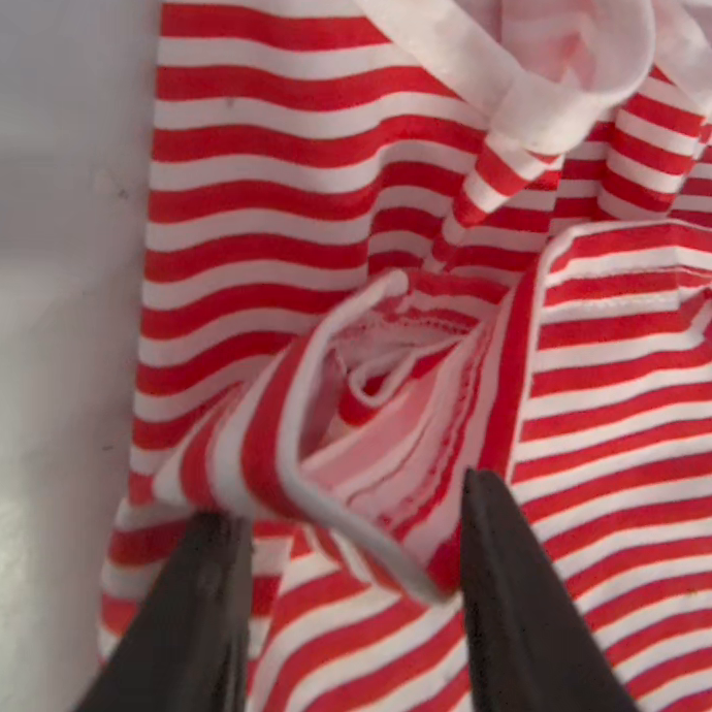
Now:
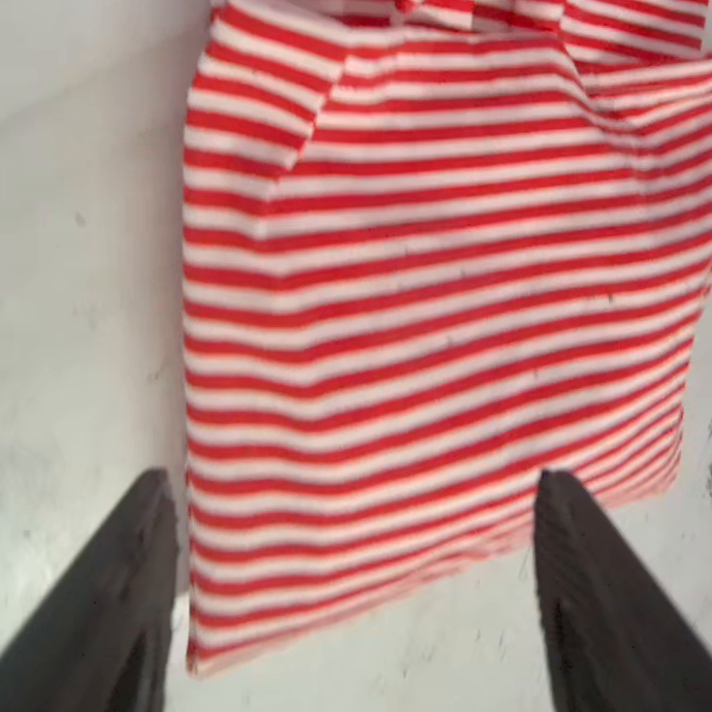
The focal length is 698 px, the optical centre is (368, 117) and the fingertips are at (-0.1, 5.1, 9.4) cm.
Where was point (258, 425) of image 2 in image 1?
out of view
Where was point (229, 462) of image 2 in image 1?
out of view
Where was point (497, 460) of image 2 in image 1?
out of view
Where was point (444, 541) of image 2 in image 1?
out of view
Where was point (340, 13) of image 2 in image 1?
[368, 231]
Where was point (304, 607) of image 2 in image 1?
out of view
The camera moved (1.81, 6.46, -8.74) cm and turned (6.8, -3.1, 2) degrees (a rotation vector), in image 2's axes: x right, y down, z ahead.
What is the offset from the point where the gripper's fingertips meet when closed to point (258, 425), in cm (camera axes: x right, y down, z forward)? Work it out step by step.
In image 1: out of view, so can't triangulate
Depth by eye ≈ 19.8 cm
Right of the camera ≈ -3.1 cm
Down from the camera ≈ 8.2 cm
From the fingertips = (right, down, depth) − fingertips = (-3.1, 8.2, 19.8) − (-0.1, 5.1, 9.4) = (-3.0, 3.1, 10.4) cm
Between the fingers? no
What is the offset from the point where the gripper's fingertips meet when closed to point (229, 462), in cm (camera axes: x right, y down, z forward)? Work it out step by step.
In image 1: out of view, so can't triangulate
Depth by eye ≈ 19.5 cm
Right of the camera ≈ -3.9 cm
Down from the camera ≈ 9.0 cm
From the fingertips = (right, down, depth) − fingertips = (-3.9, 9.0, 19.5) − (-0.1, 5.1, 9.4) = (-3.8, 3.9, 10.1) cm
Between the fingers? no
